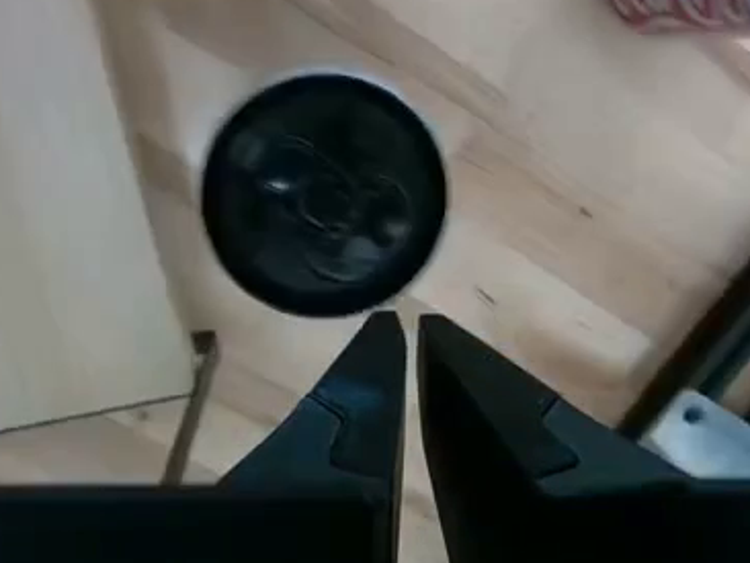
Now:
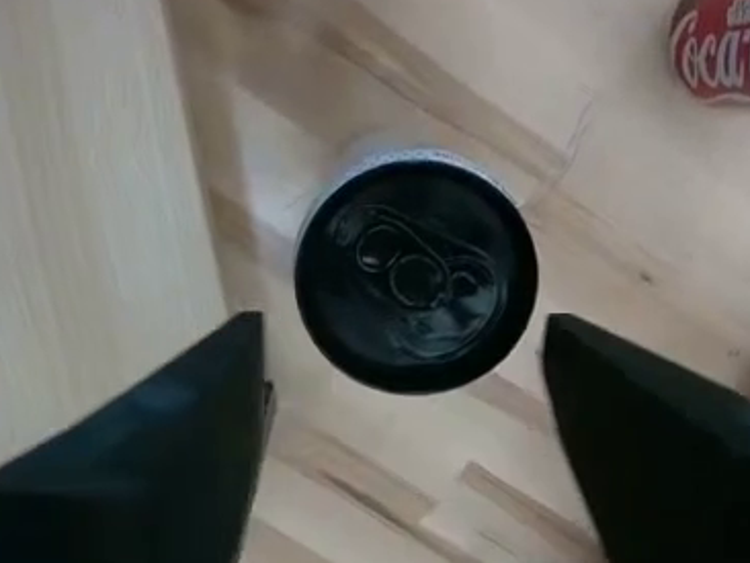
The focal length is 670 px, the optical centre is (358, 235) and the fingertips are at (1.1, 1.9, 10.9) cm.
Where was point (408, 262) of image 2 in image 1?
[317, 183]
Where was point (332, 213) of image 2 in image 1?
[236, 134]
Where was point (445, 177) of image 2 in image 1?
[351, 91]
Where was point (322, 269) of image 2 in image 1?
[229, 192]
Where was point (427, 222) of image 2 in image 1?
[334, 140]
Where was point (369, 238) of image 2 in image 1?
[275, 159]
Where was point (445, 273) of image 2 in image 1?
[355, 193]
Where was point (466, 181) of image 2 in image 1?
[372, 95]
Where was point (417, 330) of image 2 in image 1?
[330, 253]
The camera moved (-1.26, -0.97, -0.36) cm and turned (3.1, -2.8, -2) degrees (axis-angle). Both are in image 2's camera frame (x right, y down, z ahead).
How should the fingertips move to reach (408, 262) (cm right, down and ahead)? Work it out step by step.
In image 1: (317, 183)
Lens distortion: small
With the camera's turn undone = (317, 183) rotated by (-3.1, 2.8, 2) degrees = (351, 219)
Disparity in x = 351 - 408 = -57 px
Pixels from centre = 351 - 358 = -7 px
Depth = (focal length · move right - pixels from centre · move ahead) / disparity = (670 · (-1.26) - (-7) · (-0.36)) / (-57) = (-844.2 - 2.52) / (-57) = -846.72 / (-57) = 14.9 cm
Right of the camera = (x - centre x) · depth / focal length = (408 - 358) · 14.9 / 670 = 1.1 cm
Down from the camera = (y - centre y) · depth / focal length = (262 - 235) · 14.9 / 670 = 0.6 cm
Offset = (right, down, depth) - fingertips = (1.1, 0.6, 14.9) - (1.1, 1.9, 10.9) = (0.0, -1.3, 4.0) cm
Would the fingertips close on that exact spot? no
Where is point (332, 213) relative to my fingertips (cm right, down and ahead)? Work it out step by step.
In image 1: (236, 134)
Lens distortion: small
With the camera's turn undone = (236, 134) rotated by (-3.1, 2.8, 2) degrees = (273, 168)
Disparity in x = 273 - 332 = -59 px
Pixels from centre = 273 - 358 = -85 px
Depth = (focal length · move right - pixels from centre · move ahead) / disparity = (670 · (-1.26) - (-85) · (-0.36)) / (-59) = (-844.2 - 30.6) / (-59) = -874.8 / (-59) = 14.8 cm
Right of the camera = (x - centre x) · depth / focal length = (332 - 358) · 14.8 / 670 = -0.6 cm
Down from the camera = (y - centre y) · depth / focal length = (213 - 235) · 14.8 / 670 = -0.5 cm
Offset = (right, down, depth) - fingertips = (-0.6, -0.5, 14.8) - (1.1, 1.9, 10.9) = (-1.7, -2.4, 3.9) cm
Would the fingertips close on that exact spot? no
